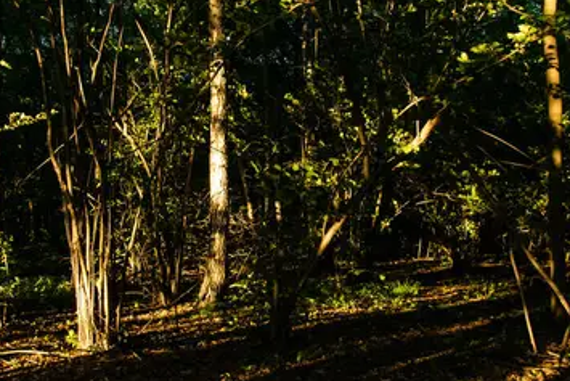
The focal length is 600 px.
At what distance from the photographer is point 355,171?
22.1ft

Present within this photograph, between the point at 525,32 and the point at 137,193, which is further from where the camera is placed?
the point at 137,193

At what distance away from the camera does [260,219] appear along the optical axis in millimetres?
8961

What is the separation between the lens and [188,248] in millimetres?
11324

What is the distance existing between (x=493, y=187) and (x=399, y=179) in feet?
6.93

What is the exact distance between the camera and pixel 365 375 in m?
5.73

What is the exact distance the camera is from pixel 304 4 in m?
5.79

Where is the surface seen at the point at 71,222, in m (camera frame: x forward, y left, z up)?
(6.53, 2.33, -0.35)

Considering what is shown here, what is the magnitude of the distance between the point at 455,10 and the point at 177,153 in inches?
185

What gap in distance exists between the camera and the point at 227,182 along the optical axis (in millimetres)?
9577

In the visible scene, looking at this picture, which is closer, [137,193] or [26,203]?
[137,193]

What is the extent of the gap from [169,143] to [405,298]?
4836 millimetres

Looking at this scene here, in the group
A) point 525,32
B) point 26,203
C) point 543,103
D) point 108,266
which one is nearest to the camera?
point 525,32

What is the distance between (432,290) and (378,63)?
551 centimetres

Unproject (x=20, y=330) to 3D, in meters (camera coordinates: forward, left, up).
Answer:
(8.25, 3.71, -1.95)

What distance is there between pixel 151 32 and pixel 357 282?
6306mm

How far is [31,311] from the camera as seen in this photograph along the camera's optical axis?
987 cm

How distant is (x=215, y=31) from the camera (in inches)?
342

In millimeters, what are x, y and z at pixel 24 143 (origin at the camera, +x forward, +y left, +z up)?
(21042, 9107, 1615)

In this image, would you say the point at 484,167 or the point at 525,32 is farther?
the point at 484,167

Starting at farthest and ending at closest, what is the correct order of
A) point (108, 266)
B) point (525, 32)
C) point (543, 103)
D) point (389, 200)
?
point (389, 200), point (543, 103), point (108, 266), point (525, 32)

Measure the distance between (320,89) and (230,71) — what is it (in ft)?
4.35

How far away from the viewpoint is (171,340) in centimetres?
716
